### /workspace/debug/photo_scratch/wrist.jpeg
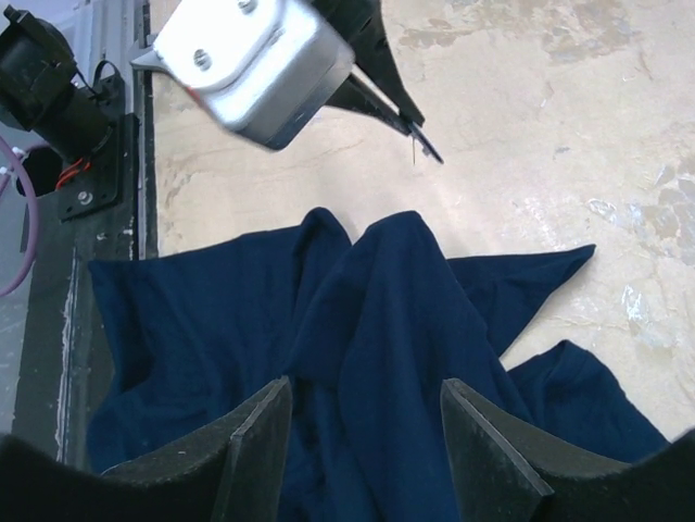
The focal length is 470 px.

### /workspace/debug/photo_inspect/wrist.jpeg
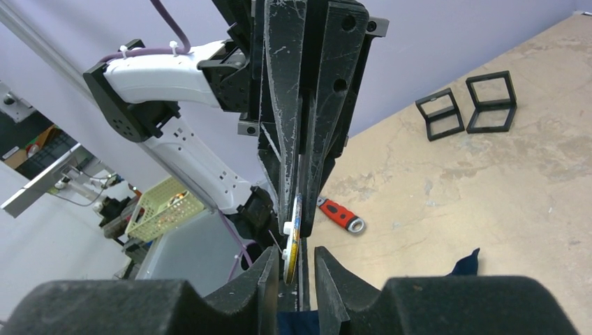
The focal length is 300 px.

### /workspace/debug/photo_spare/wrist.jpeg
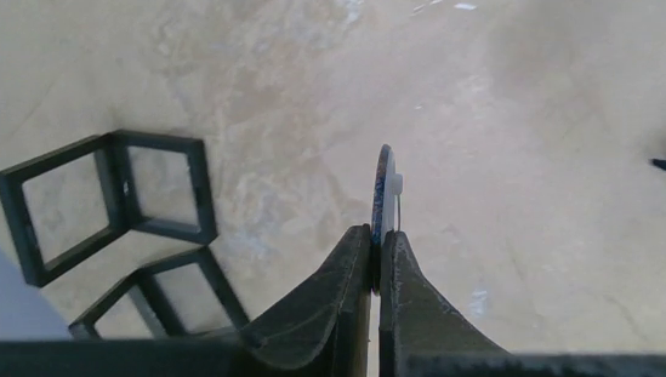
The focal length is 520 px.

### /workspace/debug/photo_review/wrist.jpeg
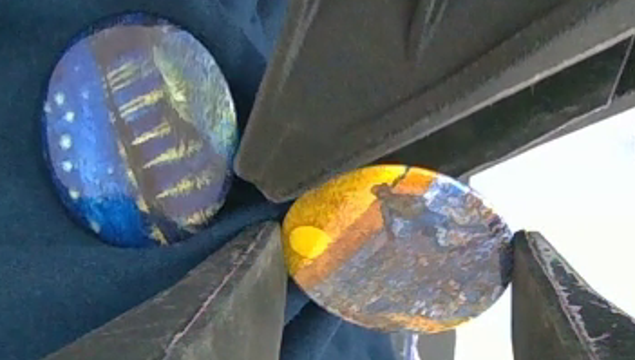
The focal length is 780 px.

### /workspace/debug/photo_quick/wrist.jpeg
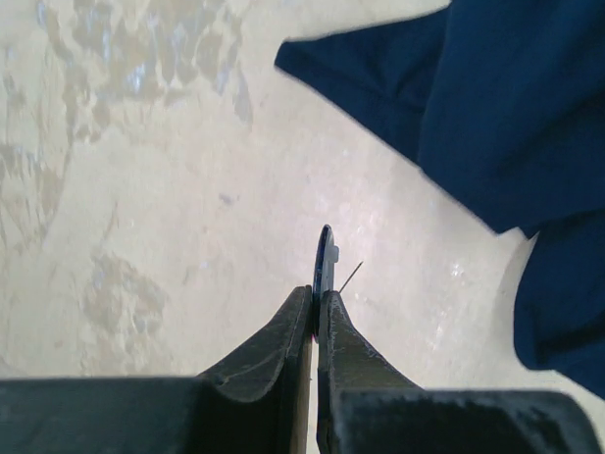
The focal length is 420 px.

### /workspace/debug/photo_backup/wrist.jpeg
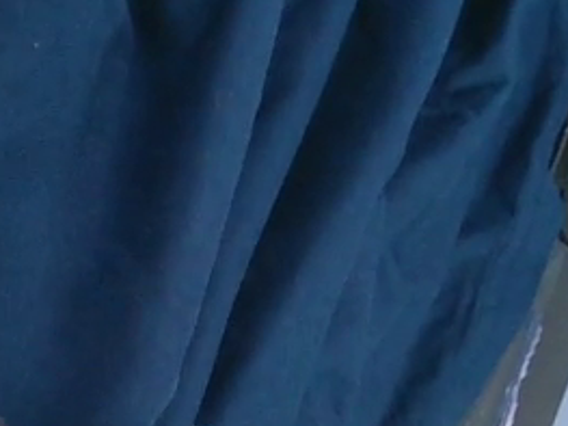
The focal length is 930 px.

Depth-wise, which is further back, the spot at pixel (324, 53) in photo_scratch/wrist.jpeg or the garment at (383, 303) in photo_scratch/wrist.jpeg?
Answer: garment at (383, 303) in photo_scratch/wrist.jpeg
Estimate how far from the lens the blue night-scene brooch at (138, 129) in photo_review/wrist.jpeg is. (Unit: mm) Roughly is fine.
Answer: 145
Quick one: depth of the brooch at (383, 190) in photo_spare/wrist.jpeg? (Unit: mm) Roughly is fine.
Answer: 142
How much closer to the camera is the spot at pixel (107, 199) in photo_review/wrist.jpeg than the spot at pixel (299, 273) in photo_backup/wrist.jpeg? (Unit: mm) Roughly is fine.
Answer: 120
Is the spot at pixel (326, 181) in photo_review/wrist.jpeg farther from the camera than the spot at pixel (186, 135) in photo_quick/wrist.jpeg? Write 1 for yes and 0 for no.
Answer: 0
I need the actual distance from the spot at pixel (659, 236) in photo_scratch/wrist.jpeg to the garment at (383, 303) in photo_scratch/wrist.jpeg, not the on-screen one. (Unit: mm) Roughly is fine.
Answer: 220
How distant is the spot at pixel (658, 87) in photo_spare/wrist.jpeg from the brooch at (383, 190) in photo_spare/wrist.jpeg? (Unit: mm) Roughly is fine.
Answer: 149
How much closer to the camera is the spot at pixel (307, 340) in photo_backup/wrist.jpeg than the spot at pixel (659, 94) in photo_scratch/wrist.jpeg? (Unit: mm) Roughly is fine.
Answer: 104
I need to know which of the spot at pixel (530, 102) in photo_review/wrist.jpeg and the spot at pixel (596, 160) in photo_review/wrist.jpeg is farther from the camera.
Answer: spot at pixel (596, 160) in photo_review/wrist.jpeg
